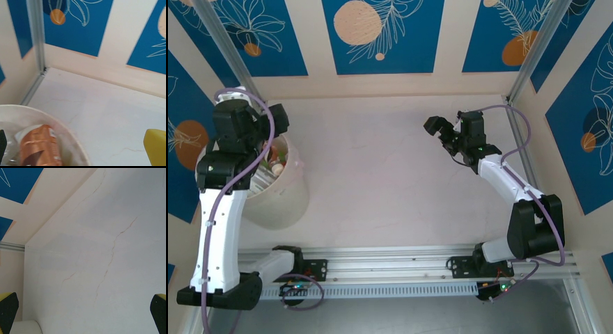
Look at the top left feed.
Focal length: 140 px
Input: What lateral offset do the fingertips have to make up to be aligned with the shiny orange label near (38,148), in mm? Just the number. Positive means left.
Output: +51
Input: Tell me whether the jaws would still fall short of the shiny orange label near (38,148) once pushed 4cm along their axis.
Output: yes
